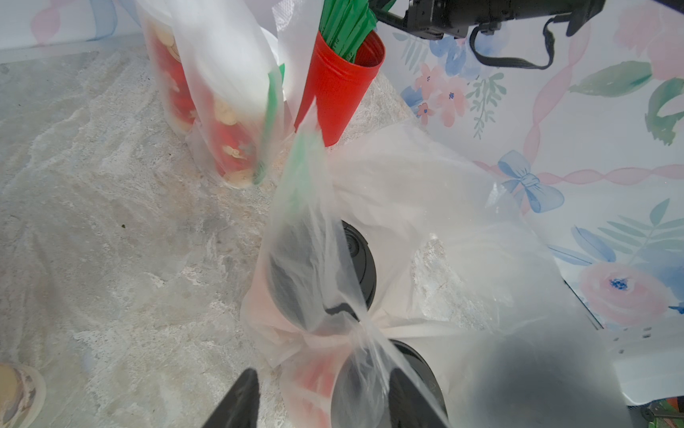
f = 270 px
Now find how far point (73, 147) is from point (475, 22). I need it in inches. about 18.3 inches
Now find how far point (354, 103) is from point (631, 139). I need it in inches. about 17.8 inches
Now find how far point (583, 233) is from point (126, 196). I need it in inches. about 31.0 inches
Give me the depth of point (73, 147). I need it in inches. about 12.3 inches
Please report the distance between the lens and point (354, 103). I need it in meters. about 0.408 meters
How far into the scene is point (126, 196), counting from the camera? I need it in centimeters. about 31.7 centimeters
